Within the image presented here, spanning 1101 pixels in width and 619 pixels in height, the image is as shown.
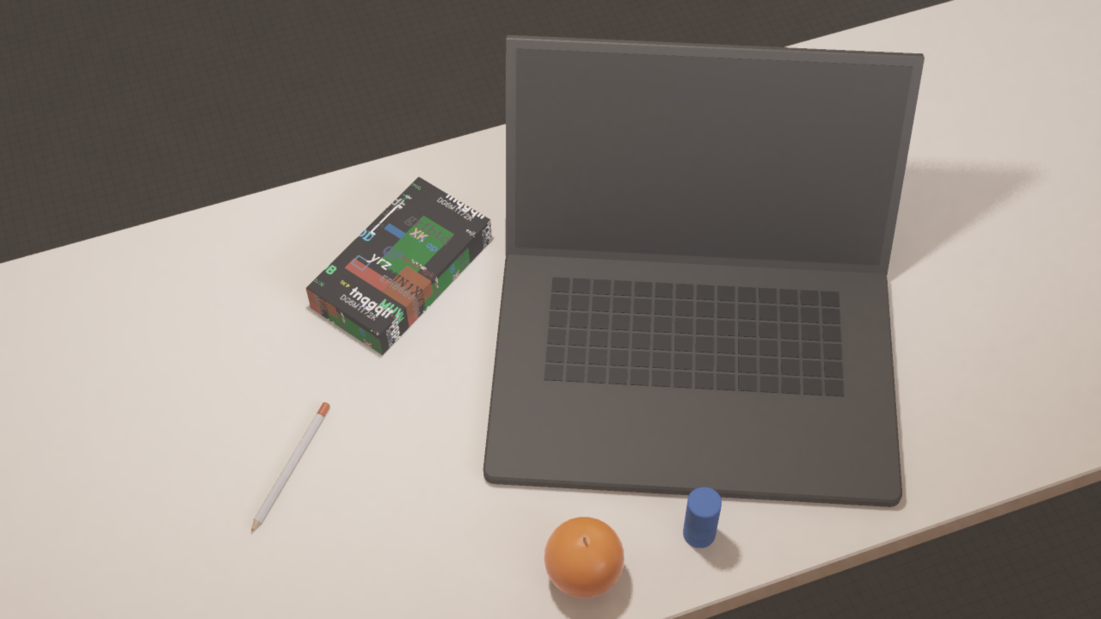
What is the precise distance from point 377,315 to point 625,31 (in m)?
1.328

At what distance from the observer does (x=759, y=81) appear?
4.193 feet

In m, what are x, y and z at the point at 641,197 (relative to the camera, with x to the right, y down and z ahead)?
(0.082, -0.102, 1.349)

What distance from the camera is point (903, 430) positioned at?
4.262ft

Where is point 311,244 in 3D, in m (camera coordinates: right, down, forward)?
(-0.227, -0.062, 1.416)

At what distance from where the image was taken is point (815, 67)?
4.159 feet

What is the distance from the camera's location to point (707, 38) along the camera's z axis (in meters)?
2.524

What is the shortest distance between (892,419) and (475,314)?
0.385 meters

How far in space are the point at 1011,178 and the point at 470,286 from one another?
0.540 metres

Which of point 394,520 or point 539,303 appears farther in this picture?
point 539,303

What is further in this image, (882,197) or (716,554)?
(882,197)

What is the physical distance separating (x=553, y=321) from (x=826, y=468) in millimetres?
276

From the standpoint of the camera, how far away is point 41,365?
1.343 metres

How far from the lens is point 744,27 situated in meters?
2.538

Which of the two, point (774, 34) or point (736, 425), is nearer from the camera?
point (736, 425)

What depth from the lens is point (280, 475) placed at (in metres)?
1.271

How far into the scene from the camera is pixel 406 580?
4.015 feet
